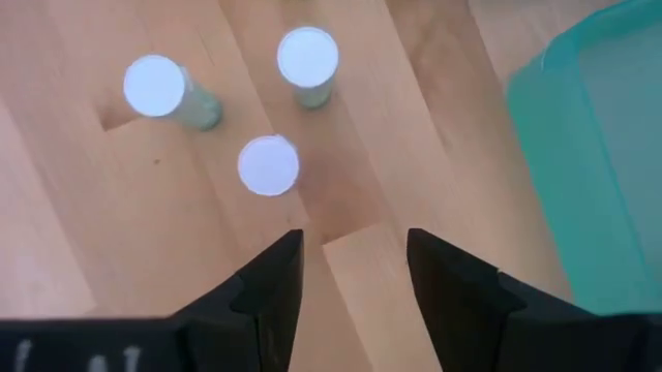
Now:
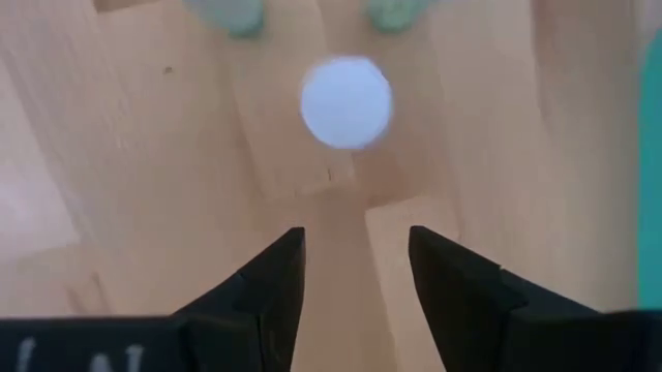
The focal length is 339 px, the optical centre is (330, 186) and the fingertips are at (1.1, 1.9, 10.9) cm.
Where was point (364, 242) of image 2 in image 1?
[326, 272]
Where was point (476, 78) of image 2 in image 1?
[386, 130]
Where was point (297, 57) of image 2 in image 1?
[249, 138]
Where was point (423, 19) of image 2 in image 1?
[336, 95]
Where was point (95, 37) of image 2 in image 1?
[104, 147]
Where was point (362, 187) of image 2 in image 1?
[316, 228]
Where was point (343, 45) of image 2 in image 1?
[282, 124]
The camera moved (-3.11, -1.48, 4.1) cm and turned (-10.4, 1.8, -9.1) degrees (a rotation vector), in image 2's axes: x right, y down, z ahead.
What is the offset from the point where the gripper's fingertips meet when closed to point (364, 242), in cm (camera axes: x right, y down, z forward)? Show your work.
Same point in image 1: (326, 272)
Lens distortion: small
Corrected for the turn = (326, 272) rotated by (10.4, -1.8, 9.1) degrees = (307, 207)
Shift in x = 307 - 364 = -57 px
Pixels from centre = 307 - 330 = -23 px
Depth = (focal length * move right - pixels from centre * move ahead) / shift = (339 * (-3.11) - (-23) * 4.1) / (-57) = (-1054.29 - (-94.3)) / (-57) = -959.99 / (-57) = 16.8 cm
Right of the camera = (x - centre x) * depth / focal length = (364 - 330) * 16.8 / 339 = 1.7 cm
Down from the camera = (y - centre y) * depth / focal length = (242 - 186) * 16.8 / 339 = 2.8 cm
Offset = (right, down, depth) - fingertips = (1.7, 2.8, 16.8) - (1.1, 1.9, 10.9) = (0.6, 0.9, 5.9) cm
Between the fingers? no
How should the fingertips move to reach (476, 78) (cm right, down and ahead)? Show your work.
Same point in image 1: (386, 130)
Lens distortion: small
Corrected for the turn = (386, 130) rotated by (10.4, -1.8, 9.1) degrees = (391, 74)
Shift in x = 391 - 476 = -85 px
Pixels from centre = 391 - 330 = 61 px
Depth = (focal length * move right - pixels from centre * move ahead) / shift = (339 * (-3.11) - 61 * 4.1) / (-85) = (-1054.29 - 250.1) / (-85) = -1304.39 / (-85) = 15.3 cm
Right of the camera: about 6.7 cm
Down from the camera: about -5.0 cm
Offset = (right, down, depth) - fingertips = (6.7, -5.0, 15.3) - (1.1, 1.9, 10.9) = (5.6, -6.9, 4.4) cm
Between the fingers? no
